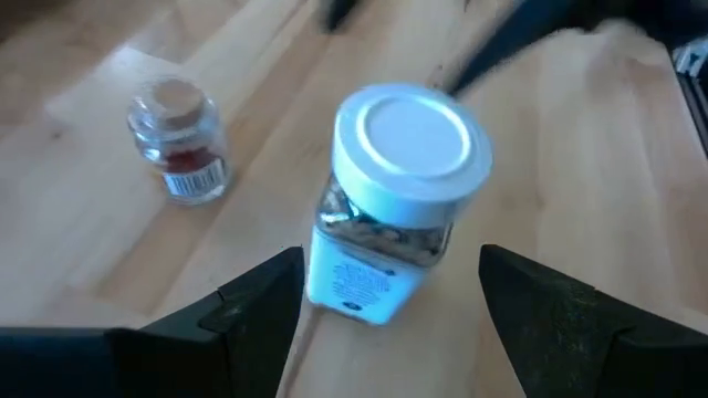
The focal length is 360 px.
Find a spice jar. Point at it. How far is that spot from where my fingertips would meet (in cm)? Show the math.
Where the fingertips would meet: at (389, 264), depth ≈ 11.0 cm
Spice jar: at (173, 114), depth ≈ 15.3 cm
Forward = object depth - fingertip depth = 15.3 - 11.0 = 4.3 cm
Right of the fingertips ≈ -8.9 cm
Down from the fingertips ≈ -5.7 cm
Distance = √(forward² + right² + down²) = √(4.3² + (-8.9)² + (-5.7)²) = 11.4 cm
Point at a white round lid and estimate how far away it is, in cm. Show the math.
Pixel: (412, 145)
Edge pixels: (333, 149), (491, 163)
Span in pixels = √((491 - 333)² + (163 - 149)²) = 159 px
True span ≈ 4.3 cm
Distance from the camera = focal length × true span / span in pixels = 360 × 4.3 / 159 = 9.7 cm
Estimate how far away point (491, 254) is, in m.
0.099
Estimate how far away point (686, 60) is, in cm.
35.6
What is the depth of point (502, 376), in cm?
17.0
